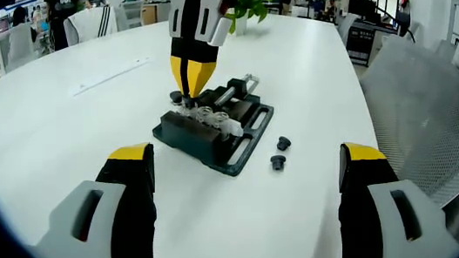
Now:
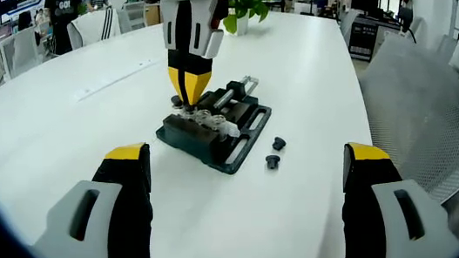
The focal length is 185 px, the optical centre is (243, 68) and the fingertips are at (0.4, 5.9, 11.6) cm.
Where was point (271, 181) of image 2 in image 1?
[275, 183]
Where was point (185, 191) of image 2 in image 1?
[184, 193]
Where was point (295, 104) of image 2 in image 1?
[298, 103]
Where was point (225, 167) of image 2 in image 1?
[227, 168]
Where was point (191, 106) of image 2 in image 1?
[192, 101]
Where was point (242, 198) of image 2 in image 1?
[246, 200]
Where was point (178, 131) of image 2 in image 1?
[177, 129]
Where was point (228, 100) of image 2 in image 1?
[229, 98]
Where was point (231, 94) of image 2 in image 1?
[232, 92]
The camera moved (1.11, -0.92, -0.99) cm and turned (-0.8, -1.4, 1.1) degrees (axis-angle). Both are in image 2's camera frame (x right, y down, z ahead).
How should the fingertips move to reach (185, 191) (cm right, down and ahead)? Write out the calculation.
Same point in image 1: (184, 193)
Lens distortion: too large to triangulate
Estimated depth ≈ 17.2 cm
Right of the camera ≈ -6.8 cm
Down from the camera ≈ 14.3 cm
Offset = (right, down, depth) - fingertips = (-6.8, 14.3, 17.2) - (0.4, 5.9, 11.6) = (-7.2, 8.4, 5.6) cm
Between the fingers? no
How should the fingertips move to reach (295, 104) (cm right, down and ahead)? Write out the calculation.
Same point in image 1: (298, 103)
Lens distortion: small
Corrected for the turn = (298, 103) rotated by (0.8, 1.4, -1.1) degrees = (303, 99)
Parallax in x = 303 - 295 = 8 px, too small to triangulate
Estimated depth ≈ 34.7 cm
Right of the camera ≈ 10.2 cm
Down from the camera ≈ 7.1 cm
Offset = (right, down, depth) - fingertips = (10.2, 7.1, 34.7) - (0.4, 5.9, 11.6) = (9.8, 1.2, 23.1) cm
Between the fingers? no
